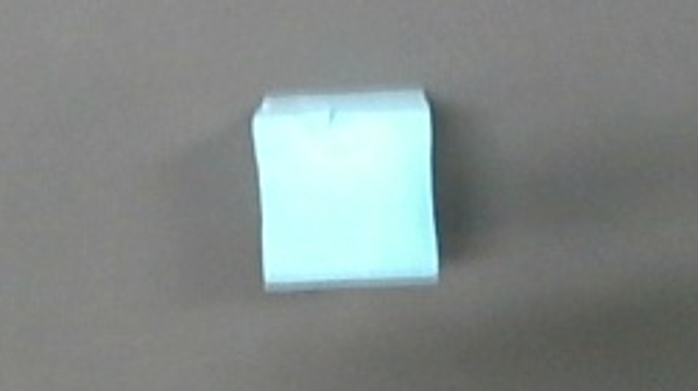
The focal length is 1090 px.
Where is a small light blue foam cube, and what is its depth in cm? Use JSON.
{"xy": [342, 155], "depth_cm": 36.0}
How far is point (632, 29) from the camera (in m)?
0.413
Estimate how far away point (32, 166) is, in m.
0.430
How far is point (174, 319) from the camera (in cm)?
43.9
